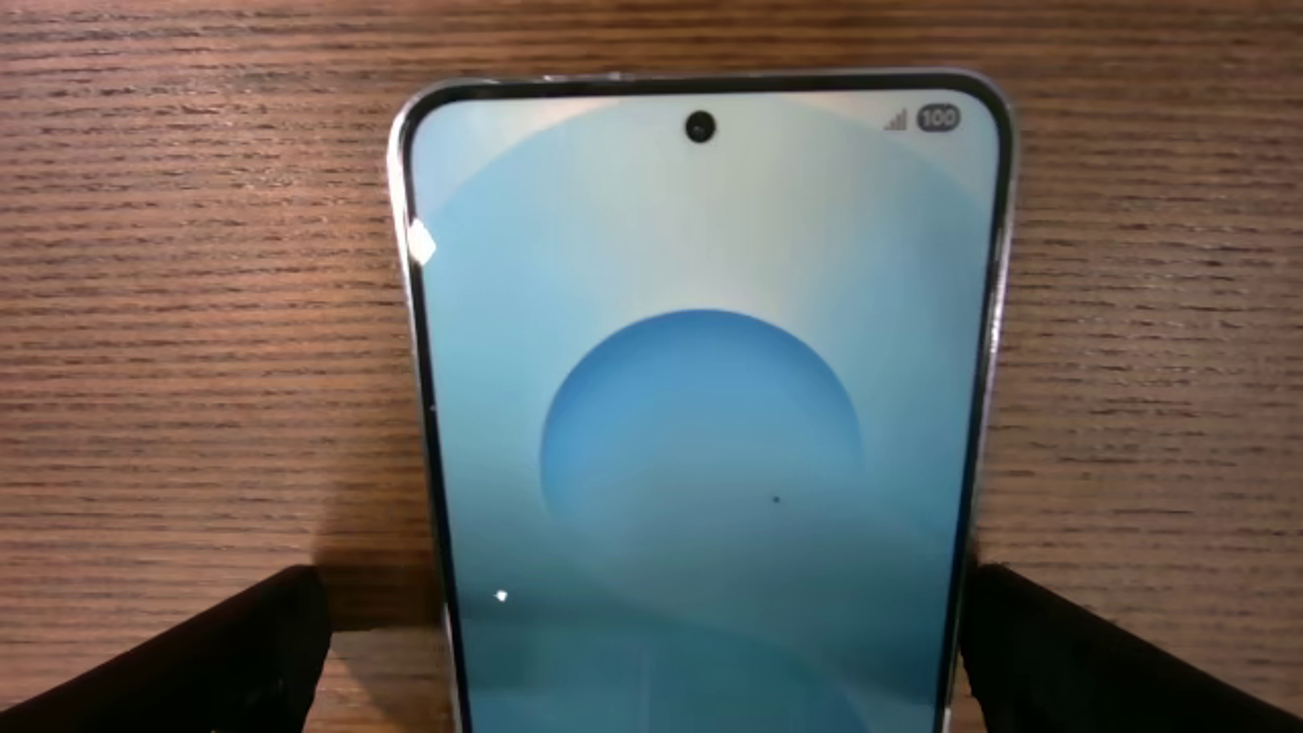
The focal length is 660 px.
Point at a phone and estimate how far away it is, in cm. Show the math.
Position in the image: (703, 247)
Opposite edges: (424, 402), (984, 402)
Apparent size = 984 - 424 = 560 px
Real size ~ 7.0 cm
Distance from the camera = focal length * real size / apparent size = 660 * 7.0 / 560 = 8.2 cm
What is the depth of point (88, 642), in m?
0.102
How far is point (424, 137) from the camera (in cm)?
7.5
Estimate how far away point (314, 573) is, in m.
0.092
